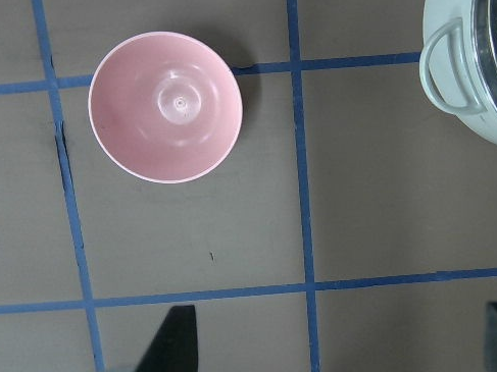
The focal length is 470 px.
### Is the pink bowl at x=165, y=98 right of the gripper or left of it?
Left

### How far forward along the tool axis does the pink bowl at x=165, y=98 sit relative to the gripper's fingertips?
0.309 m

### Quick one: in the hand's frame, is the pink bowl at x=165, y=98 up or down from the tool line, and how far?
0.071 m up

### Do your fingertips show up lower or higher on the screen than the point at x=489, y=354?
Higher

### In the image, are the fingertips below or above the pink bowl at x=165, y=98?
Below

